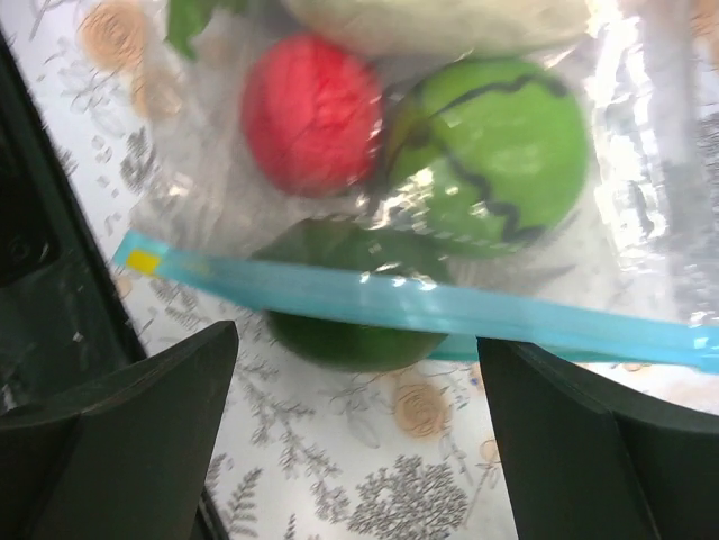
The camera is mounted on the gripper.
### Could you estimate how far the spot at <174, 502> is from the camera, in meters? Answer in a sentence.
Along the camera's viewing axis, the spot at <174, 502> is 0.101 m out.

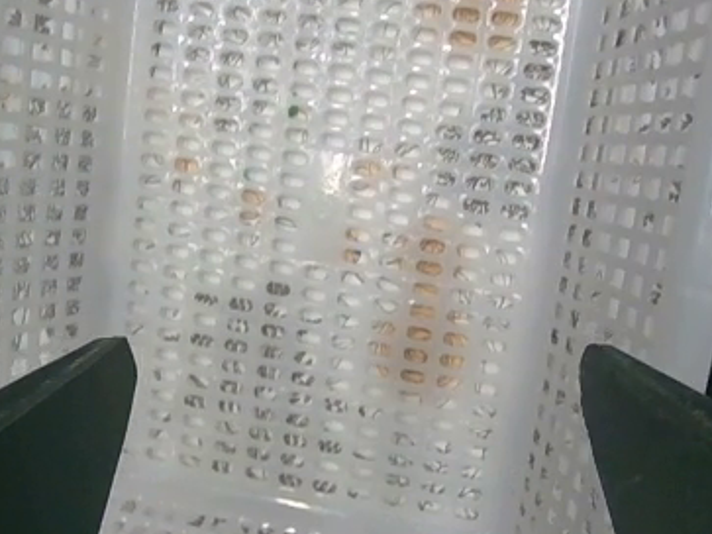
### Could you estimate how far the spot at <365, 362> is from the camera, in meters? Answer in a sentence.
Along the camera's viewing axis, the spot at <365, 362> is 0.340 m out.

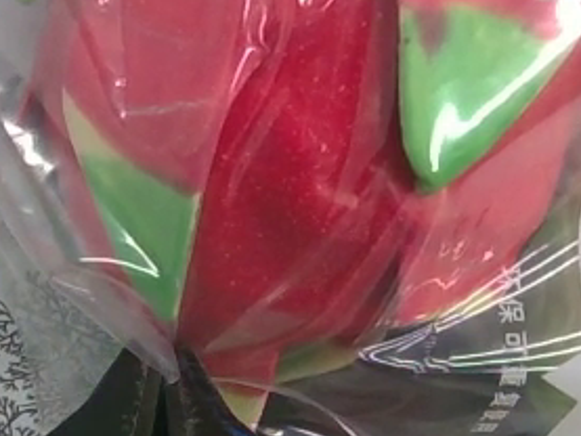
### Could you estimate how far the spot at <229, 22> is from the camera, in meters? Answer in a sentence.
Along the camera's viewing axis, the spot at <229, 22> is 0.117 m out.

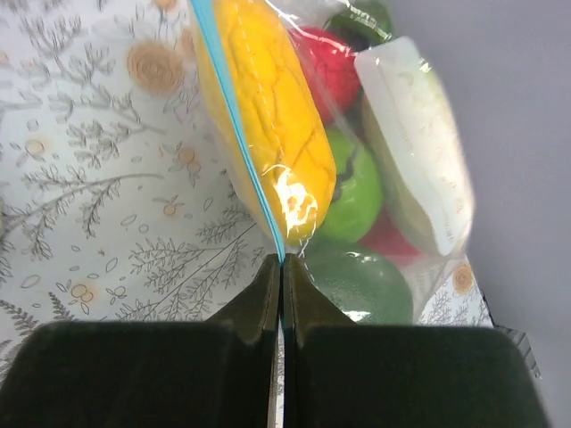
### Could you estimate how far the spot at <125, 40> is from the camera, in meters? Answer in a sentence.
Along the camera's viewing axis, the spot at <125, 40> is 0.241 m out.

